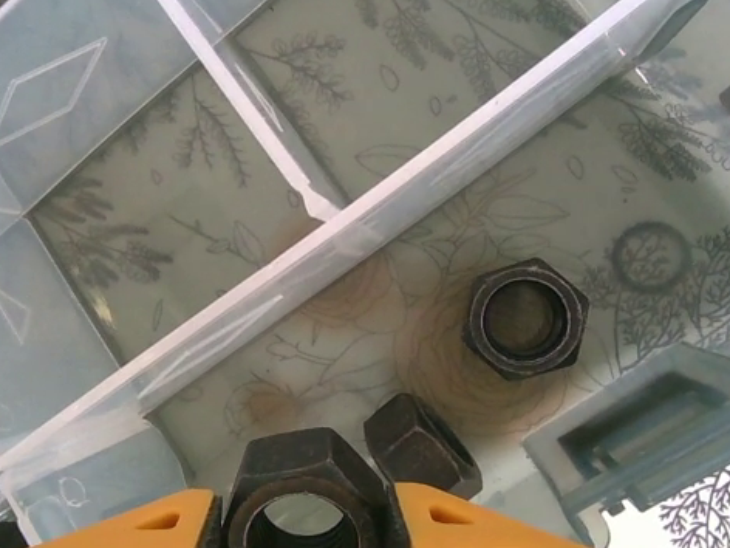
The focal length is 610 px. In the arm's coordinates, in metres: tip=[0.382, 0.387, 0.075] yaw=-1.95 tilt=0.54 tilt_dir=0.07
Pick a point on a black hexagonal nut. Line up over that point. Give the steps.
Black hexagonal nut: pixel (557, 350)
Going straight down, the gripper lands at: (362, 439)
Offset right in the picture ~ 0.042 m
Offset up in the picture ~ 0.023 m
Picture right, in the arm's axes = (cos(yaw), sin(yaw)) = (cos(-1.95), sin(-1.95)) = (-0.370, -0.929)
Picture up, in the arm's axes = (-sin(yaw), cos(yaw)) = (0.929, -0.370)
Move = offset right * picture right + offset up * picture up = 0.042 * (-0.370, -0.929) + 0.023 * (0.929, -0.370) = (0.006, -0.048) m
Goal = tip + move = (0.382, 0.387) + (0.006, -0.048) = (0.388, 0.339) m
Distance to move = sqrt(0.006**2 + (-0.048)**2) = 0.048 m
Lined up before the move (within 0.02 m)? 0.048 >= 0.02, so no
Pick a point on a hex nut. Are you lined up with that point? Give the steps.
Hex nut: pixel (413, 445)
Going straight down, the gripper lands at: (362, 439)
Offset right in the picture ~ 0.014 m
Offset up in the picture ~ 0.005 m
Picture right, in the arm's axes = (cos(yaw), sin(yaw)) = (cos(-1.95), sin(-1.95)) = (-0.370, -0.929)
Picture up, in the arm's axes = (-sin(yaw), cos(yaw)) = (0.929, -0.370)
Move = offset right * picture right + offset up * picture up = 0.014 * (-0.370, -0.929) + 0.005 * (0.929, -0.370) = (-0.001, -0.015) m
Goal = tip + move = (0.382, 0.387) + (-0.001, -0.015) = (0.381, 0.372) m
Distance to move = sqrt((-0.001)**2 + (-0.015)**2) = 0.015 m
Lined up (within 0.02 m)? 0.015 < 0.02, so yes
